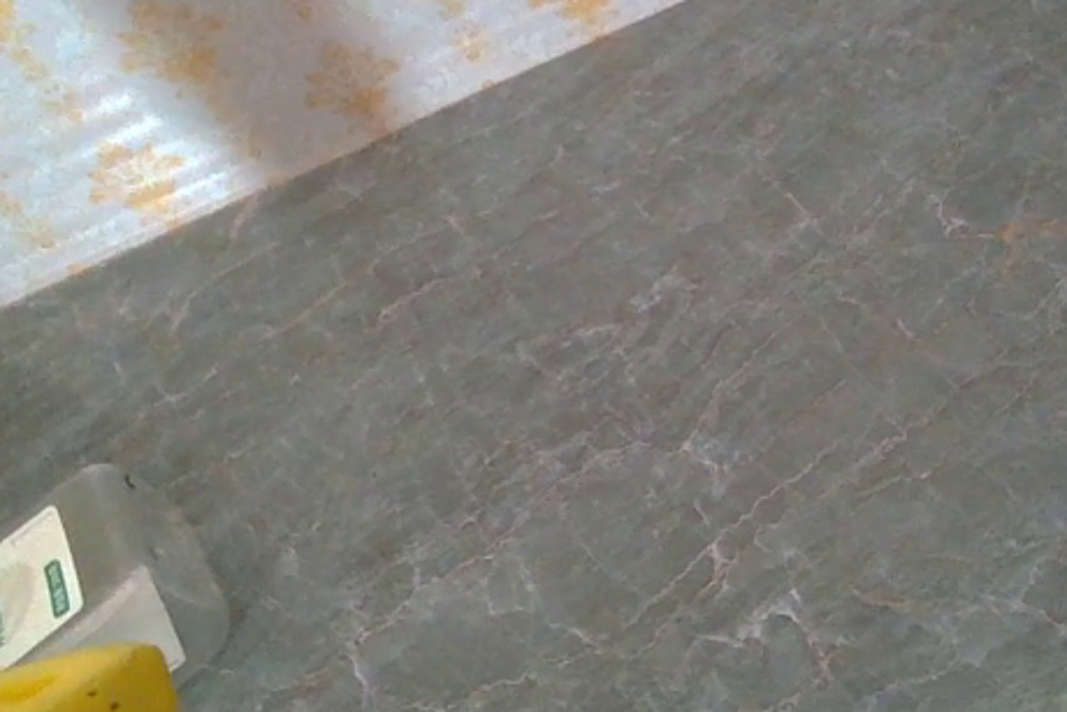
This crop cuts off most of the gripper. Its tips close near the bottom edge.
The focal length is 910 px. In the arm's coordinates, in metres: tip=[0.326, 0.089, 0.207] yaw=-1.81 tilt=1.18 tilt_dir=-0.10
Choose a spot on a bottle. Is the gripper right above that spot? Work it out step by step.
Bottle: pixel (103, 567)
Where the gripper would land: below the picture
Offset right in the picture ≈ -0.245 m
Offset up in the picture ≈ 0.115 m
Picture right, in the arm's axes = (cos(yaw), sin(yaw)) = (cos(-1.81), sin(-1.81)) = (-0.237, -0.972)
Picture up, in the arm's axes = (-sin(yaw), cos(yaw)) = (0.972, -0.237)
Move = offset right * picture right + offset up * picture up = -0.245 * (-0.237, -0.972) + 0.115 * (0.972, -0.237) = (0.170, 0.211) m
Target = tip + move = (0.326, 0.089) + (0.170, 0.211) = (0.496, 0.300) m
Distance to move = sqrt(0.170^2 + 0.211^2) = 0.271 m
Lined up (within 0.02 m)? 0.271 >= 0.02, so no
